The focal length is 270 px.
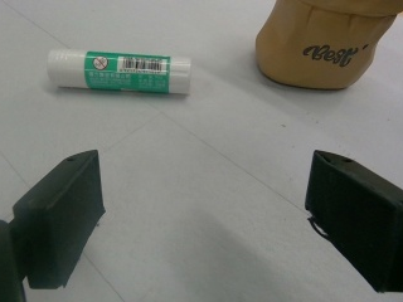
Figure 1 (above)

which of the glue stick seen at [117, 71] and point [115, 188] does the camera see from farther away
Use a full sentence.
In this photo, of the glue stick seen at [117, 71] and point [115, 188], the more distant one is the glue stick seen at [117, 71].
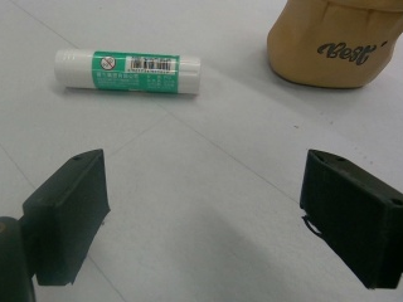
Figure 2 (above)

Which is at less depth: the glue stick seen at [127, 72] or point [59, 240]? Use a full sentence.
In this photo, of the glue stick seen at [127, 72] and point [59, 240], the one closer to the camera is point [59, 240].
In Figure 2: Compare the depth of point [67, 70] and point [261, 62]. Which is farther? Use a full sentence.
Comparing point [261, 62] and point [67, 70], the more distant object is point [261, 62].
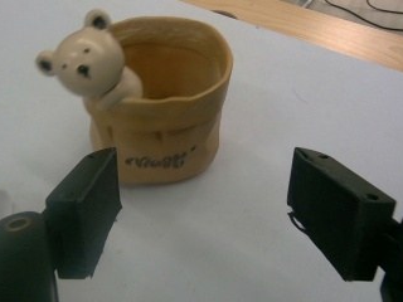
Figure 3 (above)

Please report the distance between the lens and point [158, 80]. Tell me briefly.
Along the camera's viewing axis, point [158, 80] is 17.8 cm out.
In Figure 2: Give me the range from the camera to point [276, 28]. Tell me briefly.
The distance from the camera to point [276, 28] is 20.7 cm.
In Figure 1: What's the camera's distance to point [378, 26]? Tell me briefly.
From the lens, point [378, 26] is about 18.0 cm away.
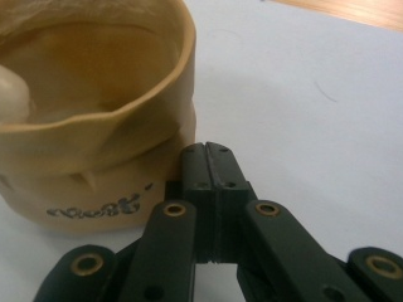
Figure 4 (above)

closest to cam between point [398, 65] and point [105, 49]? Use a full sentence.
Comparing point [398, 65] with point [105, 49], the nearer to the camera is point [105, 49].
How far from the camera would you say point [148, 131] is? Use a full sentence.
In this image, the depth of point [148, 131] is roughly 7.1 cm.
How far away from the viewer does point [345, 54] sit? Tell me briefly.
Along the camera's viewing axis, point [345, 54] is 18.1 cm out.
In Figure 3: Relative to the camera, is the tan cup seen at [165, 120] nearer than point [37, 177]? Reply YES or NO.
YES
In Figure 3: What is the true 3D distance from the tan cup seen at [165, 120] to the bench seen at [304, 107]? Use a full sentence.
A straight line from the tan cup seen at [165, 120] to the bench seen at [304, 107] would be 14.2 cm long.
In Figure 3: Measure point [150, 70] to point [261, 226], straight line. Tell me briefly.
Straight-line distance, point [150, 70] to point [261, 226]: 11.9 cm.
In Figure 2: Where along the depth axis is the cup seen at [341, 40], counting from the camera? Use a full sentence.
The range from the camera to the cup seen at [341, 40] is 17.8 cm.
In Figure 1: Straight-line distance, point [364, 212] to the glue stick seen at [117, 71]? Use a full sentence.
The estimated distance from the glue stick seen at [117, 71] to point [364, 212] is 15.9 cm.
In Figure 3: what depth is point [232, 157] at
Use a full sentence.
Judging by eye, point [232, 157] is 19.5 cm from the camera.
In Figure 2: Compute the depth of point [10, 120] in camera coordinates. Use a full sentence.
From where the picture was taken, point [10, 120] is about 16.6 cm away.
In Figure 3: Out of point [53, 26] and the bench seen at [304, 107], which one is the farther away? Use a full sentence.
Looking at point [53, 26] and the bench seen at [304, 107], the one further back is point [53, 26].
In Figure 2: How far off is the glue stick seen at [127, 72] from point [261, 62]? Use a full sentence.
The actual distance between point [261, 62] and the glue stick seen at [127, 72] is close to 11.2 cm.
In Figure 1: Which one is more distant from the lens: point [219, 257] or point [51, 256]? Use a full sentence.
Depth comparison of point [219, 257] and point [51, 256]: the farther is point [219, 257].
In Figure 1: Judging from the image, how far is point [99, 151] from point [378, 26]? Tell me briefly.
The Euclidean distance from point [99, 151] to point [378, 26] measures 19.0 cm.
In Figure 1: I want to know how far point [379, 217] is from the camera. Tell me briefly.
The photo places point [379, 217] at a depth of 7.1 cm.
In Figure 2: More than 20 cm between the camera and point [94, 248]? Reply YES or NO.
NO
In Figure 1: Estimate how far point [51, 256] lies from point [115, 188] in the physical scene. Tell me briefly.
The Euclidean distance from point [115, 188] to point [51, 256] measures 8.4 cm.
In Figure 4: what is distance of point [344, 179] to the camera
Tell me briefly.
The camera's distance to point [344, 179] comes out to 13.7 cm.
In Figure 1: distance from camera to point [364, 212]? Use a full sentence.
Relative to the camera, point [364, 212] sits at a depth of 7.5 cm.
